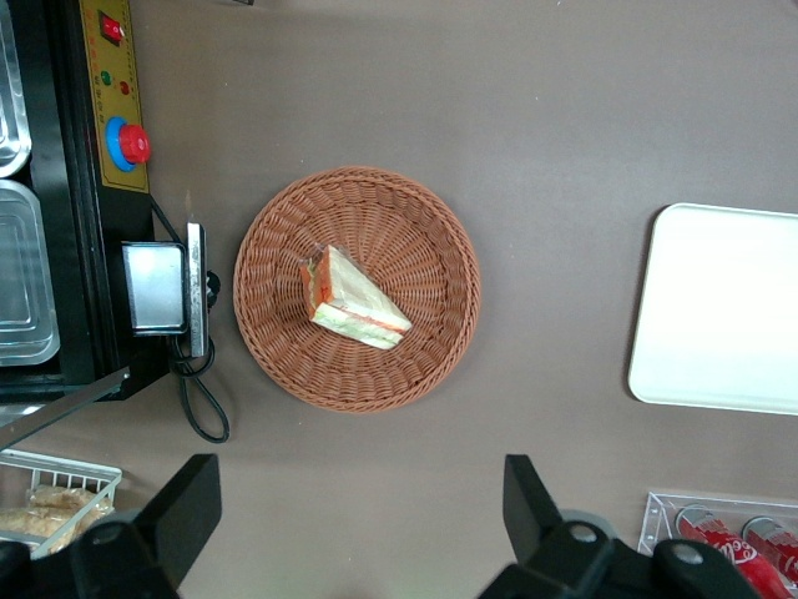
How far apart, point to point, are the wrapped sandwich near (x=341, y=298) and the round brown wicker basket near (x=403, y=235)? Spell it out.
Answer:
fourteen centimetres
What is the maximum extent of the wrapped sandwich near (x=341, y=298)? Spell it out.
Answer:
fifteen centimetres
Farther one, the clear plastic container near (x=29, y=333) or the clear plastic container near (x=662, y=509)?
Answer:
the clear plastic container near (x=662, y=509)
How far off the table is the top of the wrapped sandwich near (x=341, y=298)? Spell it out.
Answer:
thirteen centimetres
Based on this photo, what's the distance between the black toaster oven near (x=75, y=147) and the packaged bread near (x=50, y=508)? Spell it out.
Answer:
forty-five centimetres
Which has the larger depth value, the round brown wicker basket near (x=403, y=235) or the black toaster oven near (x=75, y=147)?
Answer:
the round brown wicker basket
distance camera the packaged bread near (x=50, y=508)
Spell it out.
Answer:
sixty centimetres
